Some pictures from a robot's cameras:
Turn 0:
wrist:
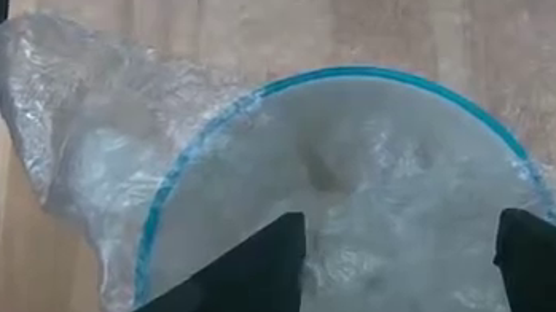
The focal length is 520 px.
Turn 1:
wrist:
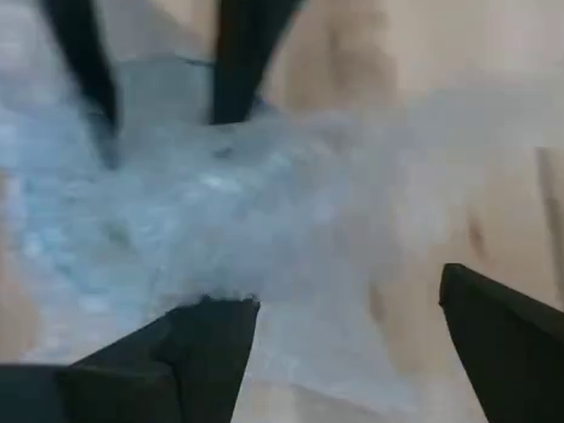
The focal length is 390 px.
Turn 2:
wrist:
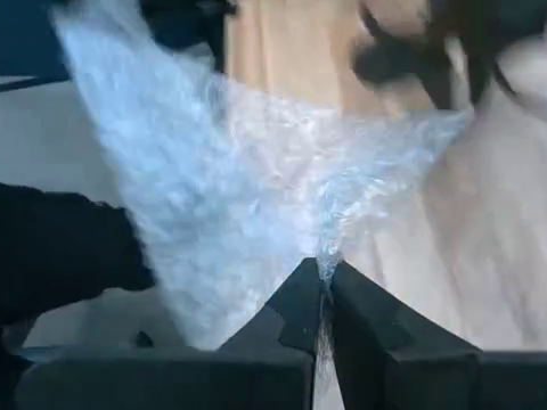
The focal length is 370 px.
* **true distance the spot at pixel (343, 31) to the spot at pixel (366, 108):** 14.4 cm
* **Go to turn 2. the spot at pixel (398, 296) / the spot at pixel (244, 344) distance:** 27.1 cm
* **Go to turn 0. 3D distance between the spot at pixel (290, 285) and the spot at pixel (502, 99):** 16.6 cm
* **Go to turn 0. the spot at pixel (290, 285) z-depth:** 9.0 cm
